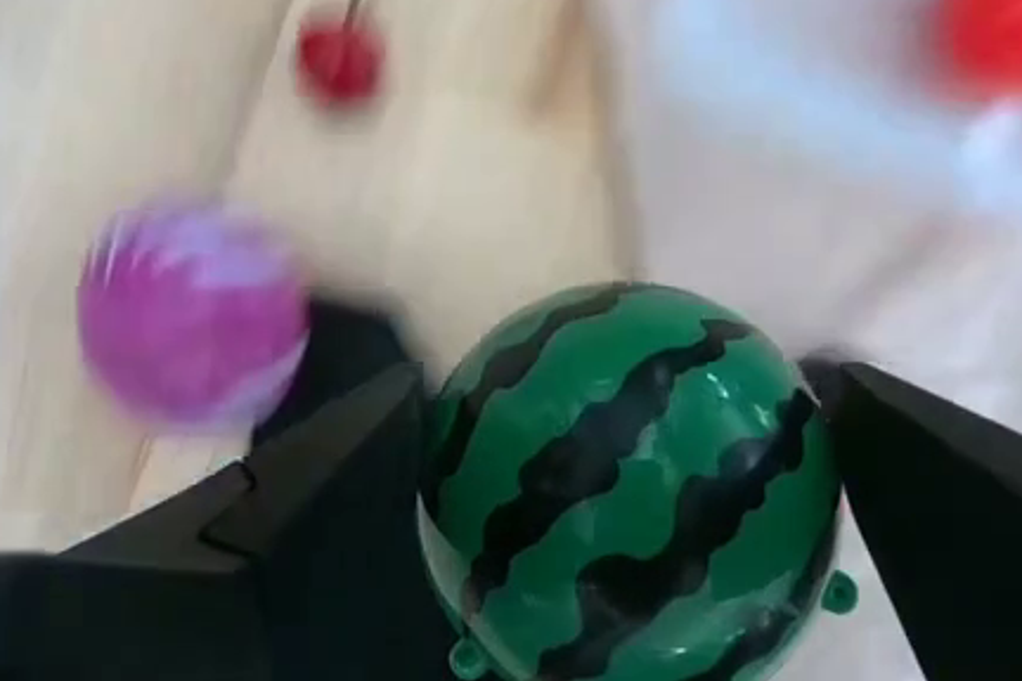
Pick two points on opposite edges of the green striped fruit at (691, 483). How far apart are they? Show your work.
True span ≈ 5.3 cm
Endpoints: (422, 483), (838, 483)
Span in the image = 838 - 422 = 416 px
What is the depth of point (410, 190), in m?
0.22
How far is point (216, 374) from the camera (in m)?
0.17
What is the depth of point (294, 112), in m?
0.21
